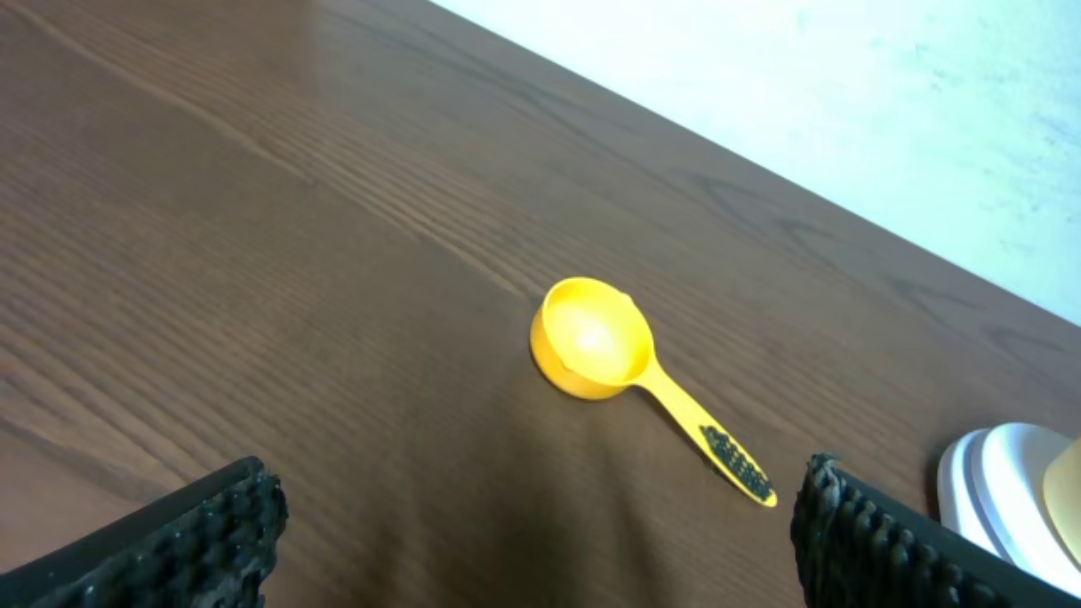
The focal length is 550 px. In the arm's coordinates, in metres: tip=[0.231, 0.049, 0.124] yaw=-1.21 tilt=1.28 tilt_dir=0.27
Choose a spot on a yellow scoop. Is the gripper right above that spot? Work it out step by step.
Yellow scoop: at (595, 340)
Where the gripper would land: below the image
Error right in the image ≈ 0.065 m
Error up in the image ≈ 0.159 m
Image right, in the arm's axes = (cos(yaw), sin(yaw)) = (cos(-1.21), sin(-1.21)) = (0.353, -0.936)
Image up, in the arm's axes = (-sin(yaw), cos(yaw)) = (0.936, 0.353)
Move = error right * image right + error up * image up = 0.065 * (0.353, -0.936) + 0.159 * (0.936, 0.353) = (0.172, -0.005) m
Goal = tip + move = (0.231, 0.049) + (0.172, -0.005) = (0.403, 0.044) m
Length of the move = sqrt(0.172^2 + (-0.005)^2) = 0.172 m
Lined up (within 0.02 m)? 0.172 >= 0.02, so no
